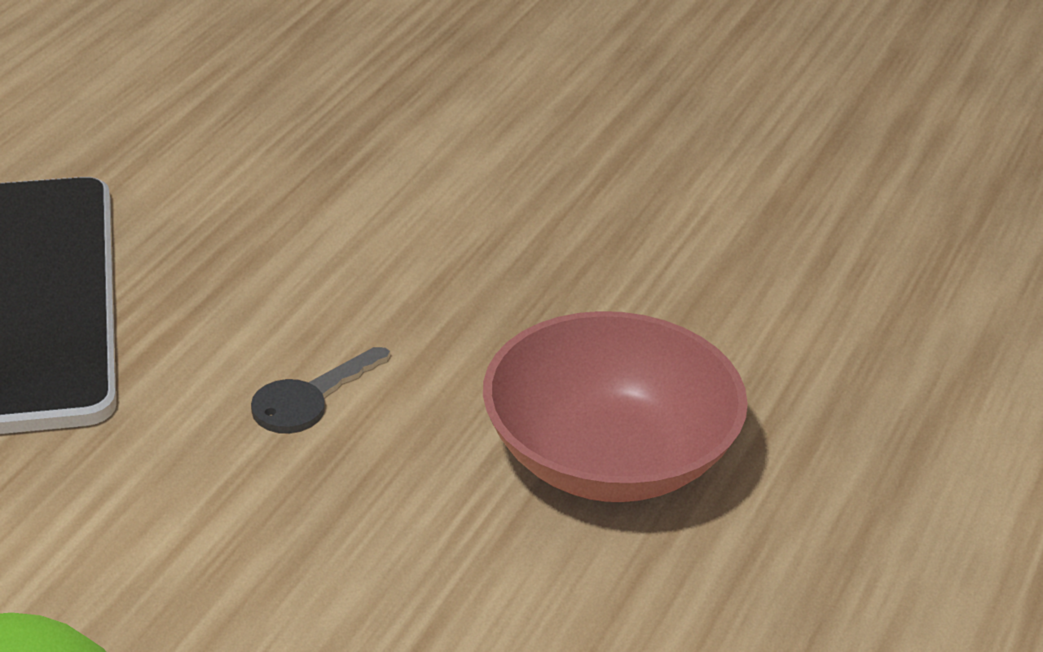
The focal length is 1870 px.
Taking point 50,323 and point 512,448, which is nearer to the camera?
point 512,448

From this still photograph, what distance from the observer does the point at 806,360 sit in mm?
677

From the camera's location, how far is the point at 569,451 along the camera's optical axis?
628 mm

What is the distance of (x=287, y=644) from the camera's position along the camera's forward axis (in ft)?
1.843

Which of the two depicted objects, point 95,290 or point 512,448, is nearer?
point 512,448

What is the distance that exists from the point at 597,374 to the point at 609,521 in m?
0.063

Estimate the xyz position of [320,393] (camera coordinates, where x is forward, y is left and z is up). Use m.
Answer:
(0.648, 0.070, -0.023)

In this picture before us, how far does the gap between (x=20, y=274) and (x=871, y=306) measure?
317 mm

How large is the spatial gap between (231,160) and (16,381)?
163 millimetres

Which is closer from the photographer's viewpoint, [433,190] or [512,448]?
[512,448]

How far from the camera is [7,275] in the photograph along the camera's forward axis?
2.254ft

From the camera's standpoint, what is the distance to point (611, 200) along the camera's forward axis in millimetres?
754

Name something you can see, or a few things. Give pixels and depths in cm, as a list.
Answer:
- key (306, 398): 64.6 cm

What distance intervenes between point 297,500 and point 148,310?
0.117 metres

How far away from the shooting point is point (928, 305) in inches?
27.80

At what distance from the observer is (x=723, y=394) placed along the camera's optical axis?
0.627 m

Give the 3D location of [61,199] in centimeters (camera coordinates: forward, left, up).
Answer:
(72.7, 17.9, 4.9)

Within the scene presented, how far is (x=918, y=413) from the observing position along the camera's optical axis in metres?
0.656
